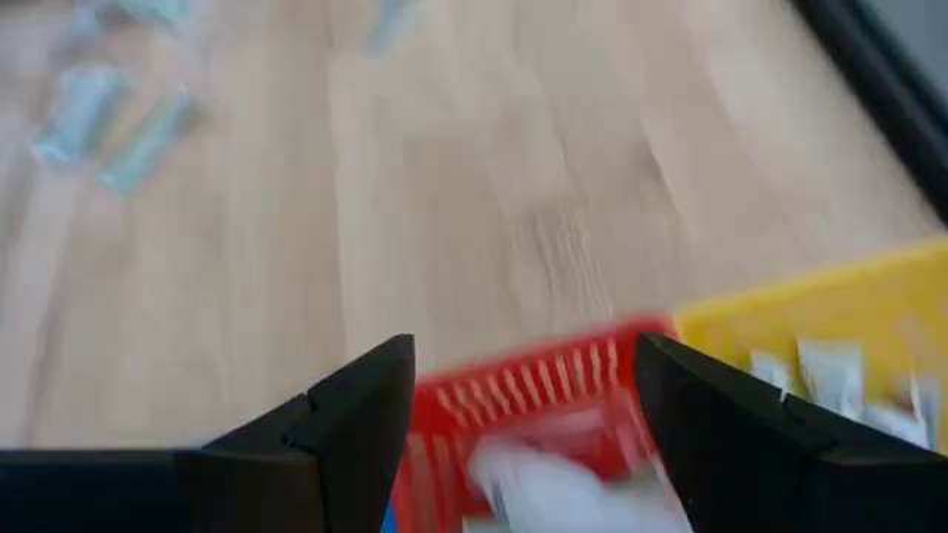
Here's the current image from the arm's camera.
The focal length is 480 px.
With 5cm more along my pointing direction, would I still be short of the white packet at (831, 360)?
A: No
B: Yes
B
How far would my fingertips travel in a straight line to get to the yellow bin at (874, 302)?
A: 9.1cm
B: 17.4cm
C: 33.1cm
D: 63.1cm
B
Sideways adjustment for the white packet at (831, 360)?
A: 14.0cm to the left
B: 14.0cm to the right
B
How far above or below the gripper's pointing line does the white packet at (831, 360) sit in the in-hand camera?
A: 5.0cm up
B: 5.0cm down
B
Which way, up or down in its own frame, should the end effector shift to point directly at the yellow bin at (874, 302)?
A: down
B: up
A
